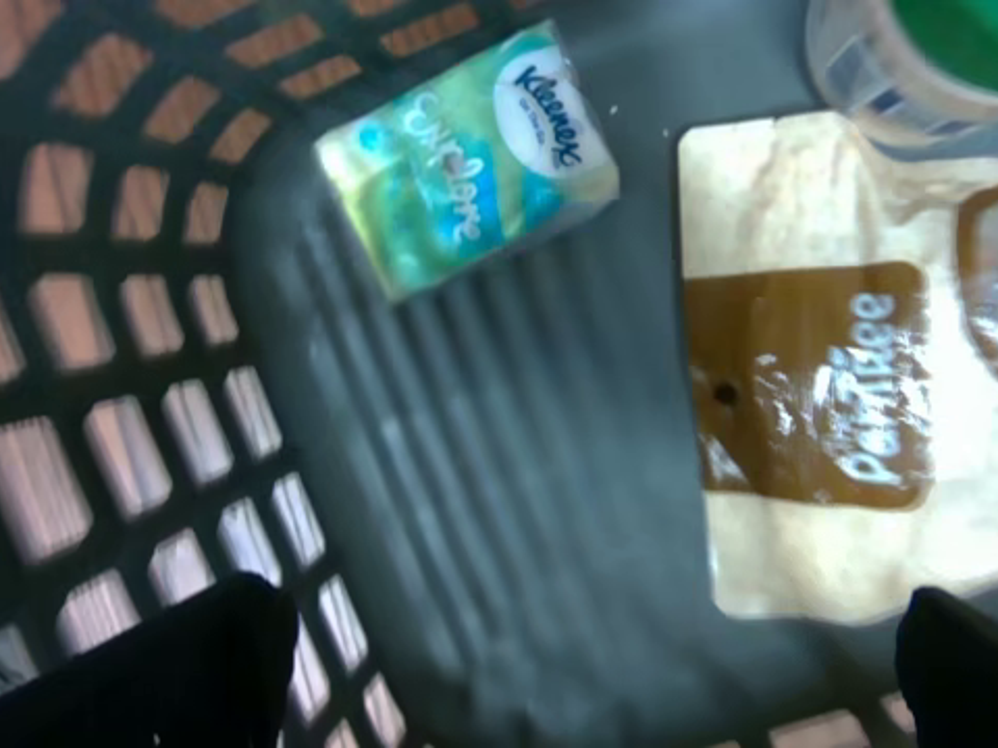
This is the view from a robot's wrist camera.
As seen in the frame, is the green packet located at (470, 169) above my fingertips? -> yes
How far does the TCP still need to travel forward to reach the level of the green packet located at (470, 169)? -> 12 cm
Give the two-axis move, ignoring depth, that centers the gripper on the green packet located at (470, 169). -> 3 cm to the left, 4 cm up
